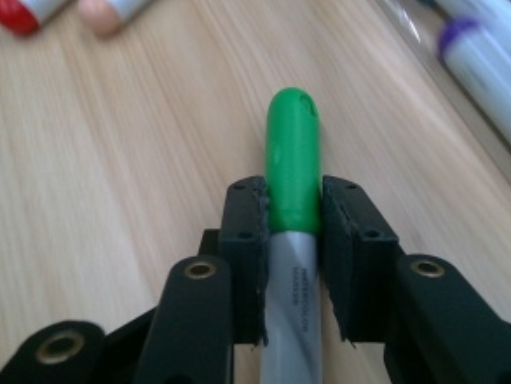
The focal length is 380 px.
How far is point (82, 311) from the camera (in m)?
0.104
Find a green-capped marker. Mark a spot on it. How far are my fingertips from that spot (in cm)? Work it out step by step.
Where the fingertips would meet: at (291, 203), depth ≈ 11.2 cm
Green-capped marker: at (293, 154), depth ≈ 9.4 cm
Forward = object depth - fingertip depth = 9.4 - 11.2 = -1.8 cm
Right of the fingertips ≈ -0.1 cm
Down from the fingertips ≈ -1.3 cm
Distance = sqrt(forward^2 + right^2 + down^2) = sqrt((-1.8)^2 + (-0.1)^2 + (-1.3)^2) = 2.2 cm
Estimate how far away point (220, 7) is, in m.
0.149
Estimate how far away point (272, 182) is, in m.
0.093
